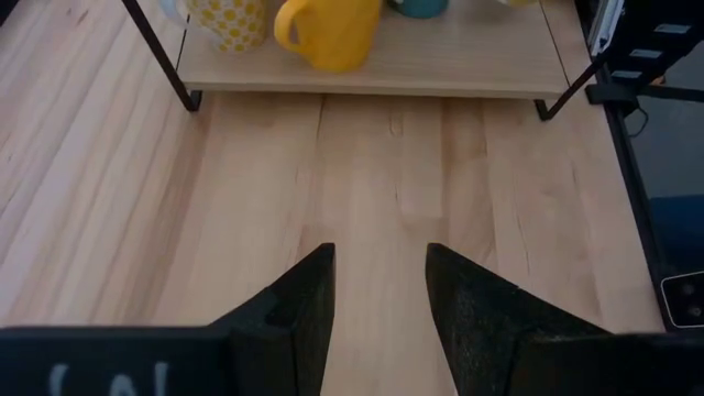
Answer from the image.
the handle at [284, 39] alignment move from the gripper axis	6.9 centimeters left, then 8.2 centimeters up.
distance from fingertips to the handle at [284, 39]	24.7 centimeters.
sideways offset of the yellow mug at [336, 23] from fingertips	2.7 centimeters left.
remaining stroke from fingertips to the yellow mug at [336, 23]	23.9 centimeters.
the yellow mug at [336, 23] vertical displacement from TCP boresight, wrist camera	9.5 centimeters up.
